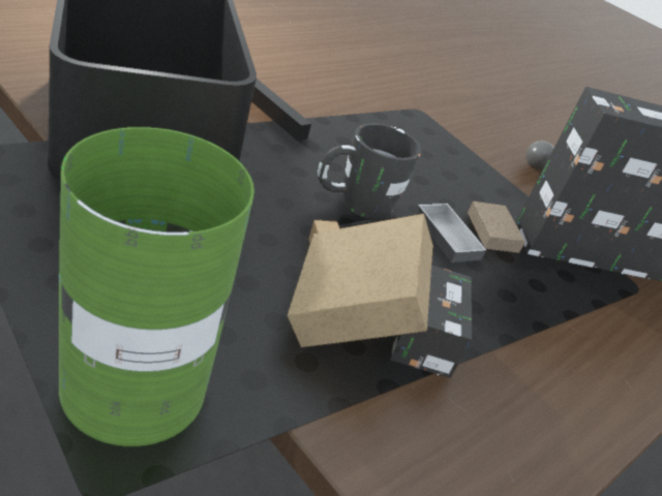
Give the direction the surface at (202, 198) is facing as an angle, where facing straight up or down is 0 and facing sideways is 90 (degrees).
90°.
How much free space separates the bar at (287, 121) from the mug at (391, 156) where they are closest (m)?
0.101m.
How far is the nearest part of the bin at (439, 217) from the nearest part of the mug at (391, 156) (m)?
0.024m.
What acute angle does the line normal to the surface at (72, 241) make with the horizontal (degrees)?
0°.
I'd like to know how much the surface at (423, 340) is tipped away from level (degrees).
90°.
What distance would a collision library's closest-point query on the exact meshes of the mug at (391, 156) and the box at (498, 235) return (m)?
0.094m.
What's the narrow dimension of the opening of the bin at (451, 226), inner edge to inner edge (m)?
0.037m.
